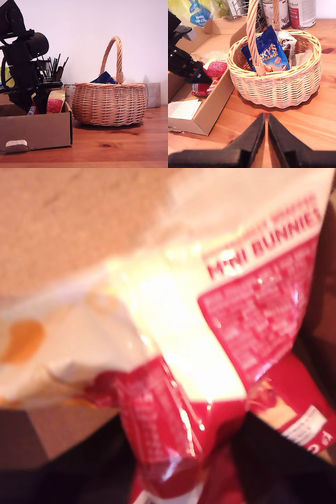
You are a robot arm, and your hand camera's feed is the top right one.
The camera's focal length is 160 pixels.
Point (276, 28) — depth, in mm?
Approx. 391 mm
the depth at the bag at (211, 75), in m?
Approx. 0.453 m
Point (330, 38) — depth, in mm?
Approx. 521 mm
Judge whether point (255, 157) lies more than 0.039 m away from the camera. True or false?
True
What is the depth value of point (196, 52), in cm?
Approx. 57.5 cm
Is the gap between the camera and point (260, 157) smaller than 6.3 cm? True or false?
False
